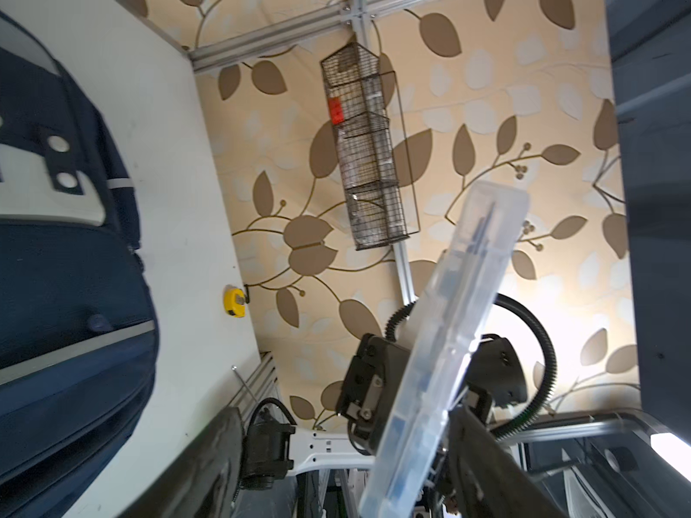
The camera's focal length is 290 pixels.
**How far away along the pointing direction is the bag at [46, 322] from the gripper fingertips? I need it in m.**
In the pointing direction, the distance still to close between the jaws and the bag at [46, 322] is 0.119 meters.

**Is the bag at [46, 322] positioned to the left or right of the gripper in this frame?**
From the hand's current position, the bag at [46, 322] is to the left.

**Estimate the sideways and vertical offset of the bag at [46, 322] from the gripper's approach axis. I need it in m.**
To center the bag at [46, 322] on the tool axis, the gripper moves 0.228 meters left and 0.052 meters down.

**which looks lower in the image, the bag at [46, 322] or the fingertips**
In the image, the fingertips appear lower than the bag at [46, 322].

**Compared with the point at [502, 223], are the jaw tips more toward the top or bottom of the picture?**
The jaw tips are nearer the bottom of the picture than the point at [502, 223].

